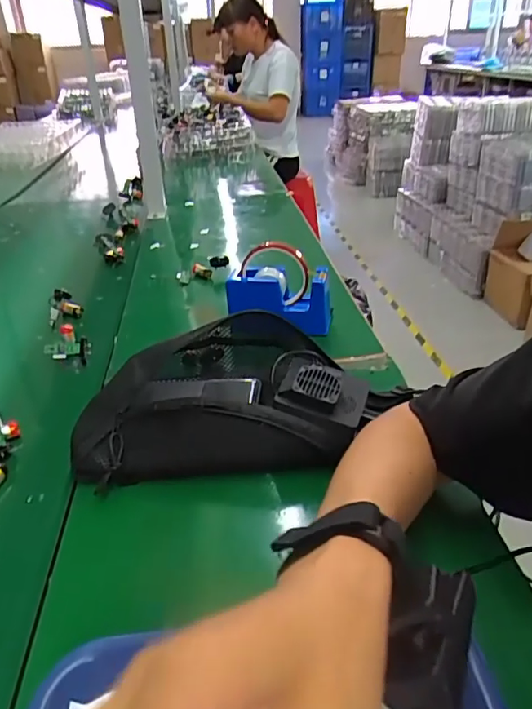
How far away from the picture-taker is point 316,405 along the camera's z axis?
458mm

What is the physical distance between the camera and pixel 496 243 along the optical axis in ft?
7.636

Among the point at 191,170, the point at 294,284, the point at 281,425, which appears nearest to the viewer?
the point at 281,425

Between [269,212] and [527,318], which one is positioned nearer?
[269,212]

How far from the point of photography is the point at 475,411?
34.0cm

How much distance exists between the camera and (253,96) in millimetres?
2512

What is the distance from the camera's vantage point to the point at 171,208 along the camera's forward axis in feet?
4.148

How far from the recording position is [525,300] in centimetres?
203.9

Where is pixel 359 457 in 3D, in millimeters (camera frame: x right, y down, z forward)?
(59, 65, 331)

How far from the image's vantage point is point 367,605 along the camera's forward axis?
0.189 meters

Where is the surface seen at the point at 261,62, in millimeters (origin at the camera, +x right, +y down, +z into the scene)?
(-21, -1380, 2491)

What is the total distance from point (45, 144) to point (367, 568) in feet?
6.538

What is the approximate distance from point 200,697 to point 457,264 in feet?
8.626

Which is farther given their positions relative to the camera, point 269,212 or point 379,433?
point 269,212

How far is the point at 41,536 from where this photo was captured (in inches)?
20.62

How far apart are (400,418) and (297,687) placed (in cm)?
24.3

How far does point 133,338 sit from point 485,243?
2.159m

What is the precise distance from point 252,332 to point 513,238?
6.946 feet

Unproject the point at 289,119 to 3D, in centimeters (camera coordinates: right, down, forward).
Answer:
(11.4, -115.2, 258.5)

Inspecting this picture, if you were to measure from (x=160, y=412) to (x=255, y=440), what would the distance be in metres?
0.093

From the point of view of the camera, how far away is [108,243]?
990mm

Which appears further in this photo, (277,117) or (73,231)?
(277,117)

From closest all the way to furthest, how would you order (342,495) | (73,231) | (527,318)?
1. (342,495)
2. (73,231)
3. (527,318)
